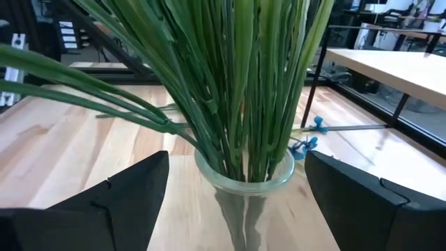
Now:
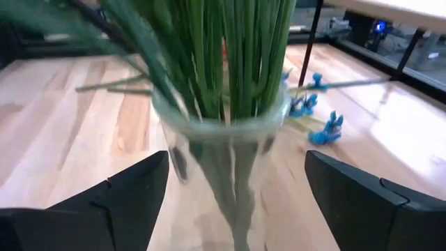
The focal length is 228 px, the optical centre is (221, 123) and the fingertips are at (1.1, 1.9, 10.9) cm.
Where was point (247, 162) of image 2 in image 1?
[258, 210]
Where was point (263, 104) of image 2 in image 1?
[275, 159]
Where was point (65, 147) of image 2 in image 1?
[86, 171]
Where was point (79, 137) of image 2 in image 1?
[99, 162]
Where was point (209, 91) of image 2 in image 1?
[234, 147]
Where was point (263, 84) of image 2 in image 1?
[275, 144]
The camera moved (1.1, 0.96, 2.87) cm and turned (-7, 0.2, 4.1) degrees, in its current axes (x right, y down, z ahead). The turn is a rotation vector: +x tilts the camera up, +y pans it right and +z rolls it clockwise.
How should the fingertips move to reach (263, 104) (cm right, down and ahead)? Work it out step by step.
Same point in image 1: (275, 159)
Lens distortion: small
With the camera's turn undone = (275, 159) rotated by (7, -0.2, -4.1) degrees = (275, 127)
Disparity in y = 127 - 104 = 23 px
Pixels from centre = 127 - 123 = 4 px
Depth = (focal length * move down - pixels from centre * move ahead) / disparity = (228 * 0.96 - 4 * 2.87) / 23 = (218.88 - 11.48) / 23 = 207.4 / 23 = 9.0 cm
Right of the camera = (x - centre x) * depth / focal length = (263 - 221) * 9.0 / 228 = 1.7 cm
Down from the camera = (y - centre y) * depth / focal length = (104 - 123) * 9.0 / 228 = -0.8 cm
Offset = (right, down, depth) - fingertips = (1.7, -0.8, 9.0) - (1.1, 1.9, 10.9) = (0.6, -2.7, -1.9) cm
Would closing now pinch that exact spot? no
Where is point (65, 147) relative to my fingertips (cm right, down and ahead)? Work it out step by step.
Same point in image 1: (86, 171)
Lens distortion: small
With the camera's turn undone = (86, 171) rotated by (7, -0.2, -4.1) degrees = (90, 152)
Disparity in x = 90 - 65 = 25 px
Pixels from centre = 90 - 221 = -131 px
Depth = (focal length * move right - pixels from centre * move ahead) / disparity = (228 * 1.1 - (-131) * 2.87) / 25 = (250.8 - (-375.97)) / 25 = 626.77 / 25 = 25.1 cm
Right of the camera = (x - centre x) * depth / focal length = (65 - 221) * 25.1 / 228 = -17.2 cm
Down from the camera = (y - centre y) * depth / focal length = (147 - 123) * 25.1 / 228 = 2.6 cm
Offset = (right, down, depth) - fingertips = (-17.2, 2.6, 25.1) - (1.1, 1.9, 10.9) = (-18.3, 0.7, 14.2) cm
Would closing now pinch that exact spot? no
